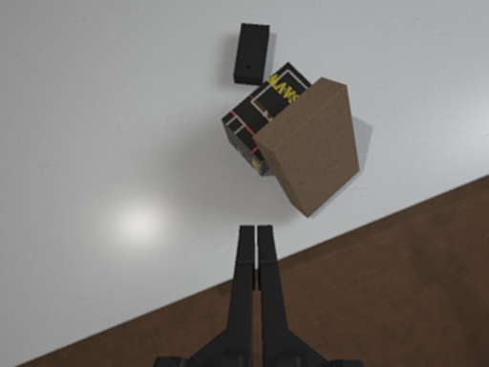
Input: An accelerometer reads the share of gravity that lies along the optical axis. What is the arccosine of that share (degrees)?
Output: 9
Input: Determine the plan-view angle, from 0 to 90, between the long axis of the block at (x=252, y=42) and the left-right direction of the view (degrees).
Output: 82
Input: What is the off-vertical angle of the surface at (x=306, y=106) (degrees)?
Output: 56
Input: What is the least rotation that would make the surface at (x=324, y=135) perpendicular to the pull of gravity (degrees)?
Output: 56
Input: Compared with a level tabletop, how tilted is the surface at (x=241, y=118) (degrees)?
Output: 0
